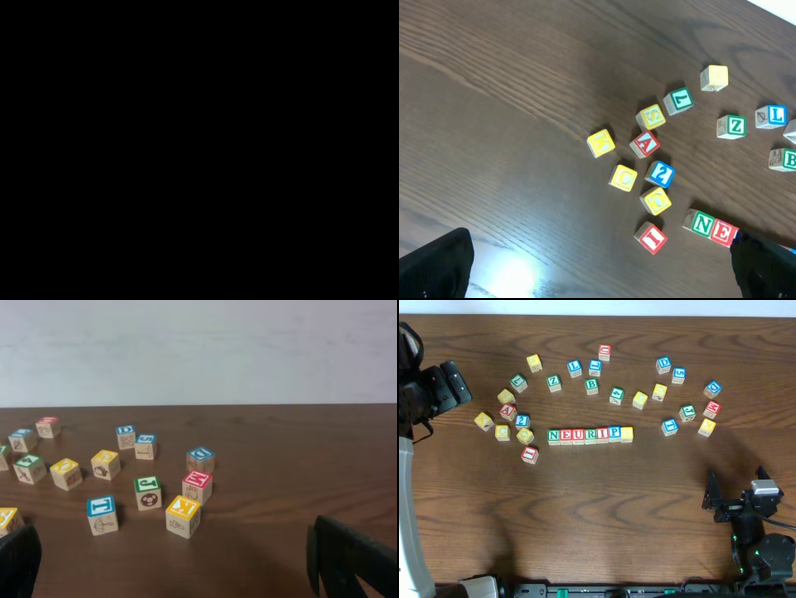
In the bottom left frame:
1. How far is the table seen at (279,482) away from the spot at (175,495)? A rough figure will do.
About 15 centimeters.
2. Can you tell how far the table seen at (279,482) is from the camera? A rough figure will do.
About 39 centimeters.
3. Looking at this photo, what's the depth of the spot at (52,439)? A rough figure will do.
About 48 centimeters.
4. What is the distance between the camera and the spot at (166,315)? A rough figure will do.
About 52 centimeters.
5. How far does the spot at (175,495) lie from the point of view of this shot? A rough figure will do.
About 36 centimeters.
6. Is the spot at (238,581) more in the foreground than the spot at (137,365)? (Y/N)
Y.
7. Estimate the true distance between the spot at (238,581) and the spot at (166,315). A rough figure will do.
About 48 centimeters.
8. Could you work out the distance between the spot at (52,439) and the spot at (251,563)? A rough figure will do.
About 41 centimeters.
